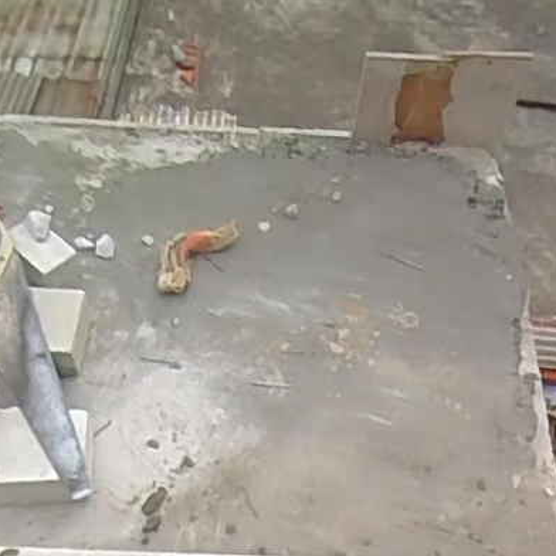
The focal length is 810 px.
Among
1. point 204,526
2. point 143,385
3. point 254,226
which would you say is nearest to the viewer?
point 204,526

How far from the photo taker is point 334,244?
1.466 metres

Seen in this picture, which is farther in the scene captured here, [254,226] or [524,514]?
[254,226]

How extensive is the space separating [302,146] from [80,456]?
77.1 centimetres

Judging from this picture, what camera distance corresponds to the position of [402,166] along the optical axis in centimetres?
159.8

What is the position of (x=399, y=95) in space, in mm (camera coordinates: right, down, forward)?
(228, -343, 1547)

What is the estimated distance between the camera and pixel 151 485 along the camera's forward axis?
119.6 centimetres

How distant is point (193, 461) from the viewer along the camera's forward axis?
1223 millimetres

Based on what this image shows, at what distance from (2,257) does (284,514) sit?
2.020 feet

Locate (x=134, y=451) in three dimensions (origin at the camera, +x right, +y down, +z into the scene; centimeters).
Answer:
(-22.1, 26.7, 122.5)

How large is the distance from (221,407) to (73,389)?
0.243m

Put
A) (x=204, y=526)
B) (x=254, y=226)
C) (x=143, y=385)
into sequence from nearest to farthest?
(x=204, y=526) < (x=143, y=385) < (x=254, y=226)

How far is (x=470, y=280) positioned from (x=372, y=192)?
0.819ft

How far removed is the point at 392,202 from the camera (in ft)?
5.041

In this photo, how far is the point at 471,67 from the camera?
151.7cm

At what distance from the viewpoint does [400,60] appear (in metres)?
1.464

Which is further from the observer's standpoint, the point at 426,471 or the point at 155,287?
the point at 155,287

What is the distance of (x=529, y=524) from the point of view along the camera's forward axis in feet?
3.902

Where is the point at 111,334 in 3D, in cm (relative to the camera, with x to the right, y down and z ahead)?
(-28.0, 9.4, 134.6)

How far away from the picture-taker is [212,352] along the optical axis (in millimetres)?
1329

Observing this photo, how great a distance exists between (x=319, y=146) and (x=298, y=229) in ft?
0.692

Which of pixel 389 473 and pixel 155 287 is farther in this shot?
pixel 155 287

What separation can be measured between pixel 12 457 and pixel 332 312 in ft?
1.890
